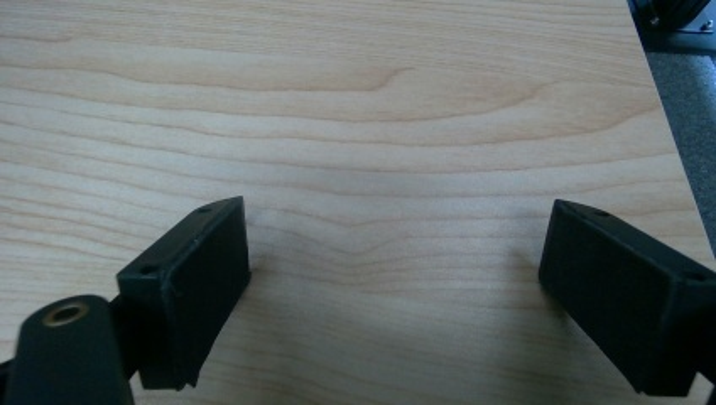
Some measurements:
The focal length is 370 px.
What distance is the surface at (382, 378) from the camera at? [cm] 8.9
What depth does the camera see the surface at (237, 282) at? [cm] 9.2
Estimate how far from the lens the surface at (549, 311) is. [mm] 96
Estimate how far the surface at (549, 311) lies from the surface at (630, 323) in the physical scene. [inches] 1.2
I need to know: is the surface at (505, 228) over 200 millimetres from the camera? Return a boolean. False
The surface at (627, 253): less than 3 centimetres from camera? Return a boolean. False
